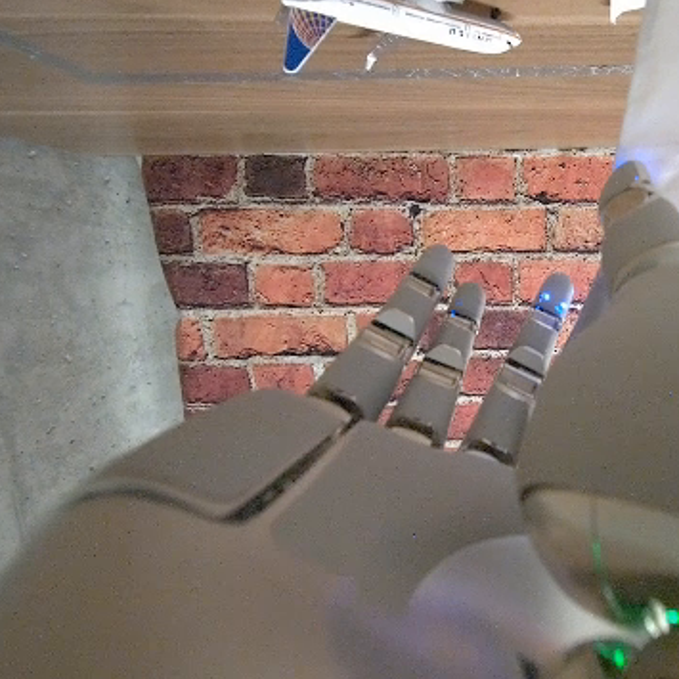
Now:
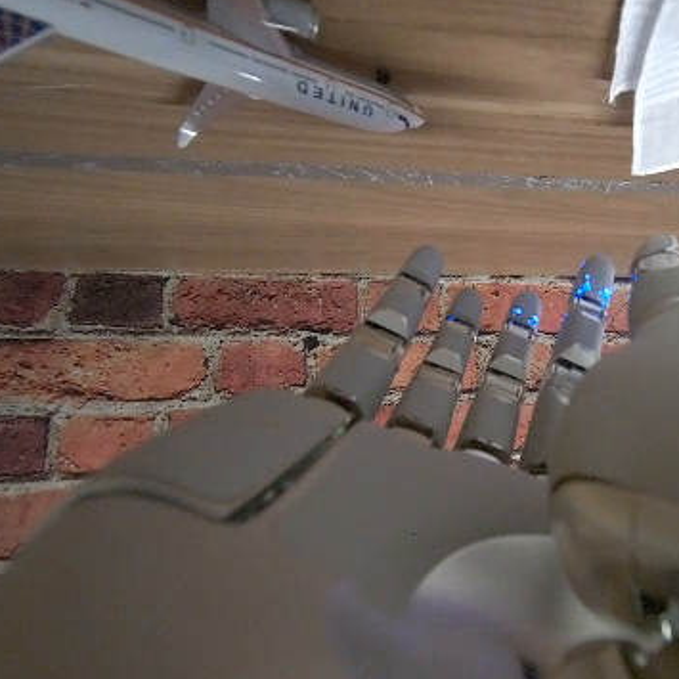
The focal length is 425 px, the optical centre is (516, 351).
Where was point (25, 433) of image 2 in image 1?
[234, 275]
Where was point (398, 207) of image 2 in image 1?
[490, 94]
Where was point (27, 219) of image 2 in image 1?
[235, 116]
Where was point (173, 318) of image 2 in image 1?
[314, 190]
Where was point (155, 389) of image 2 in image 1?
[310, 246]
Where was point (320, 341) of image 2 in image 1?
[422, 208]
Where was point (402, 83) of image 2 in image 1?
[507, 13]
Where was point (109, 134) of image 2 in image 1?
[313, 58]
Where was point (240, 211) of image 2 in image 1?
[375, 103]
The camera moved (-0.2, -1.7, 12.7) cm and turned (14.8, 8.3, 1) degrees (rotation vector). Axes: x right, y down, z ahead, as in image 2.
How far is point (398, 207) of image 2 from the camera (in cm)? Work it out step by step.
Same point in image 1: (490, 94)
Lens distortion: small, but non-square pixels can throw off triangulation
Estimated depth ≈ 31.7 cm
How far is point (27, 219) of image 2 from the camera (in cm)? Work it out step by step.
Same point in image 1: (235, 116)
Lens distortion: small, but non-square pixels can throw off triangulation
Estimated depth ≈ 31.0 cm
